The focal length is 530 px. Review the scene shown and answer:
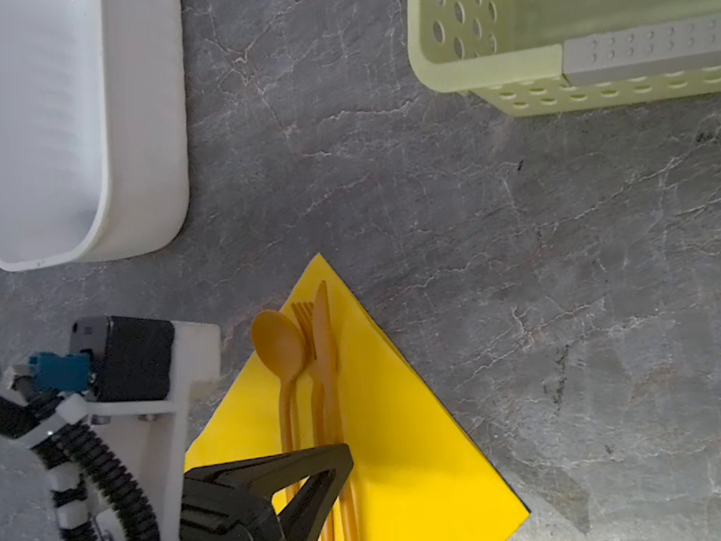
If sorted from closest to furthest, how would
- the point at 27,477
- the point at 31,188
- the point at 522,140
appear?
1. the point at 522,140
2. the point at 31,188
3. the point at 27,477

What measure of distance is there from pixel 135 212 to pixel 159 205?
0.018 metres

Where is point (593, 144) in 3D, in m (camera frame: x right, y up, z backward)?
(0.116, 0.060, -0.248)

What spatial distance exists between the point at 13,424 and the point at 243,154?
236 mm

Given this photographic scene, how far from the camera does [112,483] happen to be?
0.212 m

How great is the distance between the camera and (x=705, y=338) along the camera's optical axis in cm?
21.0

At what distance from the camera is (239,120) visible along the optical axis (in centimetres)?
41.3

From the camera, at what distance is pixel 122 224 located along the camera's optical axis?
40.2 cm

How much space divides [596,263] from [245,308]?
0.822 ft

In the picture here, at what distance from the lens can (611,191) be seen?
0.241 meters

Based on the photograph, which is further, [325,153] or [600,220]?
[325,153]

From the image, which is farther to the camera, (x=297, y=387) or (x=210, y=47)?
(x=210, y=47)

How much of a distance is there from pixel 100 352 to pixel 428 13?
0.176 meters

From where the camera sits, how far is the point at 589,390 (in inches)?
9.60

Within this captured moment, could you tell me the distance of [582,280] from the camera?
0.817ft

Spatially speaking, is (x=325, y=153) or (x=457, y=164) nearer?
(x=457, y=164)

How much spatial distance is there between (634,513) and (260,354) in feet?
0.817

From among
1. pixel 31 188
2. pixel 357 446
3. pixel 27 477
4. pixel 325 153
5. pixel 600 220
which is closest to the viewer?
pixel 600 220

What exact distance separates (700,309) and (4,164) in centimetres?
50.8

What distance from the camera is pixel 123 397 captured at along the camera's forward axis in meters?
0.233

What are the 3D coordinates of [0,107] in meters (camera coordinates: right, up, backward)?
(-0.259, 0.114, -0.500)

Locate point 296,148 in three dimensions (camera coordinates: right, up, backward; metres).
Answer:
(-0.037, 0.075, -0.378)

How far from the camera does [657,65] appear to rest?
161 millimetres
